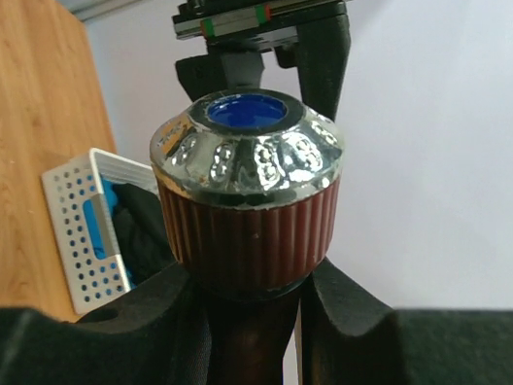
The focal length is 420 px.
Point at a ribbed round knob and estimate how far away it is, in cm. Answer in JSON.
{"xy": [247, 154], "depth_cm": 7.3}
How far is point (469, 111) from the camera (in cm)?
78.4
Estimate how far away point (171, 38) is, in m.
0.863
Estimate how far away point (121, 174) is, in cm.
68.2
